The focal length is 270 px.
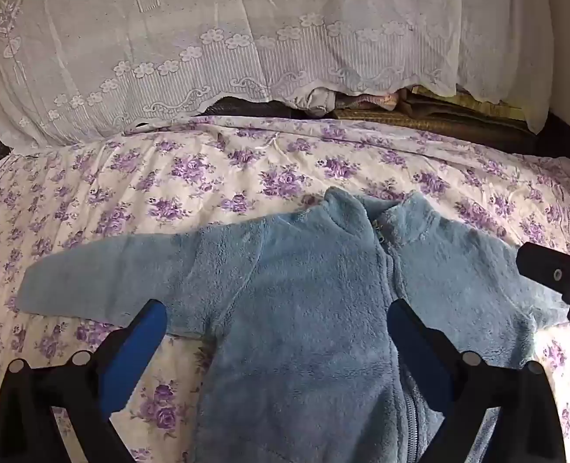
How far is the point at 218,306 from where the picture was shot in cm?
24.5

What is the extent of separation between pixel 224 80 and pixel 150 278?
48.0cm

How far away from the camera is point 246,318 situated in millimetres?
238

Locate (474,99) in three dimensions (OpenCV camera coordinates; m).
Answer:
(0.491, -0.336, 0.498)

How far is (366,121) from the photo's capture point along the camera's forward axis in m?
0.514

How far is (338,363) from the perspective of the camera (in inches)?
8.26

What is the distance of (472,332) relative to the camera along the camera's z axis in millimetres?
215

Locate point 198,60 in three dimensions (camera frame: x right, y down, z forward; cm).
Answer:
(-19.2, -38.6, 49.4)

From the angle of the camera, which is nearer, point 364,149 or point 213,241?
point 213,241

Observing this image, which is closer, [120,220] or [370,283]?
[370,283]

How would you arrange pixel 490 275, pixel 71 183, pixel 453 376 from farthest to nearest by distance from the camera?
pixel 71 183 > pixel 490 275 > pixel 453 376

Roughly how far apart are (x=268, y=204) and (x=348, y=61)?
0.375m

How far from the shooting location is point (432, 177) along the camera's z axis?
38.0 cm

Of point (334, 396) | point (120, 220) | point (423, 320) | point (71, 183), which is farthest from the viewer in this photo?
point (71, 183)

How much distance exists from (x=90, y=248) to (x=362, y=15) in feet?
2.090

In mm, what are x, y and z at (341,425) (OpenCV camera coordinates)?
(47, 155, 171)

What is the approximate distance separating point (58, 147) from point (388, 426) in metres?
0.938

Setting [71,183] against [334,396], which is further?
[71,183]

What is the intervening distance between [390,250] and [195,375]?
9.94 inches

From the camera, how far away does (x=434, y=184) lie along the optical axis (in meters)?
0.378

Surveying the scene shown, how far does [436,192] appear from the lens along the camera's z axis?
37.7 centimetres

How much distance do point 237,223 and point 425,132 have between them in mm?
435

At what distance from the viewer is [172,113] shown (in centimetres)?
56.4
